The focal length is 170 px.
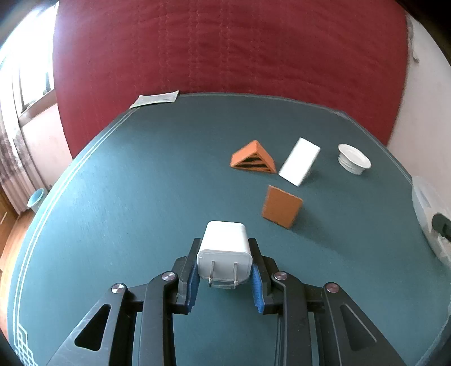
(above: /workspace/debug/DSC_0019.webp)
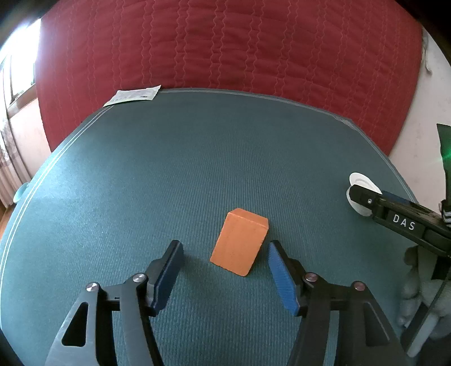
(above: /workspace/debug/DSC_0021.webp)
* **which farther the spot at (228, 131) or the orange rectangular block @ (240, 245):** The spot at (228, 131)
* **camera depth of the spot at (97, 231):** 13.0 centimeters
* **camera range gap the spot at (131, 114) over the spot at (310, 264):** 18.0 centimeters
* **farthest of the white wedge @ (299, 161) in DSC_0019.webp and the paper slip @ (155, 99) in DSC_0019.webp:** The paper slip
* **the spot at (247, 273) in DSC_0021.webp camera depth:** 12.3 centimeters
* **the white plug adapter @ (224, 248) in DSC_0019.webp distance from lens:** 8.2 centimeters
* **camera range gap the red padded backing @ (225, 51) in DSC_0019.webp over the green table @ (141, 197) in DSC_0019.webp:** 25.3 centimeters
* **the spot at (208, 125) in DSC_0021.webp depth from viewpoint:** 27.7 centimeters
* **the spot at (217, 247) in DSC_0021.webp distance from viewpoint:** 12.4 centimeters
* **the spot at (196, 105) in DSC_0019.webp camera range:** 41.3 centimeters
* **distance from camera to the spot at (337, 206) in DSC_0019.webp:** 17.0 centimeters
